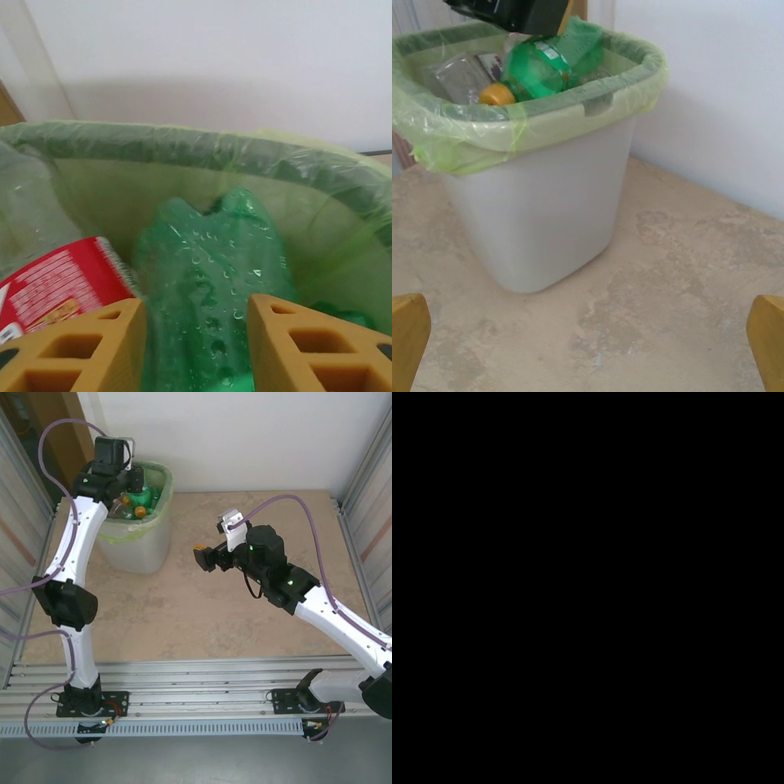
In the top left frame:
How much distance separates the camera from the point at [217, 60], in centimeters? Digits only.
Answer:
36.6
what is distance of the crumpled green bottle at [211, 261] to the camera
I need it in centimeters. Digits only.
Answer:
12.2
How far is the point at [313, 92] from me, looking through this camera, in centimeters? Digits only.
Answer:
42.3
